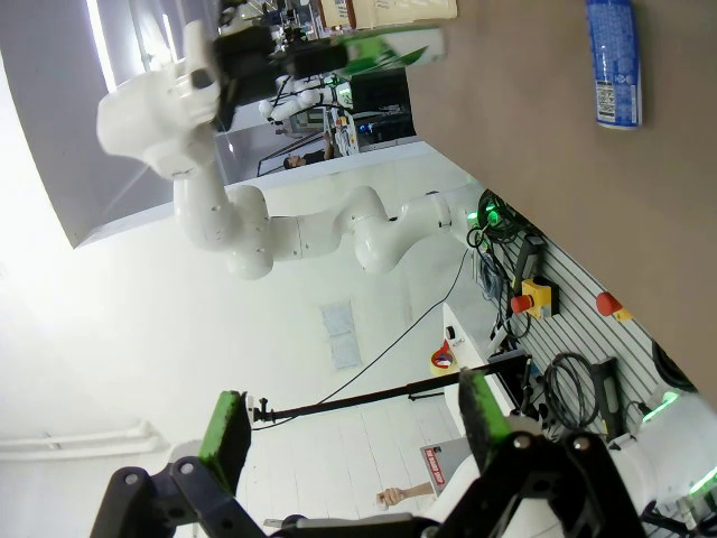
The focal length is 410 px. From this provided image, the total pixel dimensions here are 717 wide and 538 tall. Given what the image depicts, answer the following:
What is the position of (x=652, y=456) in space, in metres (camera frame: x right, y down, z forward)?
(0.377, 0.231, 0.379)

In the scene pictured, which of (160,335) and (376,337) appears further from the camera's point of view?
(376,337)

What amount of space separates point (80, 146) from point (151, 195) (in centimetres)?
123.7

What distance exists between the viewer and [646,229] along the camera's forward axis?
368mm

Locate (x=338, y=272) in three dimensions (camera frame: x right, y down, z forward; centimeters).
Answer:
(-11.5, -2.1, 236.7)

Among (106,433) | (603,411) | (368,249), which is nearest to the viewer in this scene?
(603,411)

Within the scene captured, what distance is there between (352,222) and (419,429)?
252.2 cm

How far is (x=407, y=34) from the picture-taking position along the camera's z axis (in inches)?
15.93

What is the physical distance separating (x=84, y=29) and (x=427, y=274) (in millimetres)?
3413

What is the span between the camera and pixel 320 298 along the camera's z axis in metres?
2.439

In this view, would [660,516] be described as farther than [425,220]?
No

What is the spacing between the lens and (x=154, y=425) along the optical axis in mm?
2853

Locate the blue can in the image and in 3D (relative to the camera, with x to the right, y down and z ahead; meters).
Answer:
[613, 62], at (0.241, -0.203, 0.288)

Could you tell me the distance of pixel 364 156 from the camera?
2.144 m

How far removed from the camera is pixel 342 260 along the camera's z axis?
233.0 centimetres

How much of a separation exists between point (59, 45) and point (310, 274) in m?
2.512

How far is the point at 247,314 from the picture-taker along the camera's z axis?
7.898ft

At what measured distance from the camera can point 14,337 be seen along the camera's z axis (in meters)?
2.180
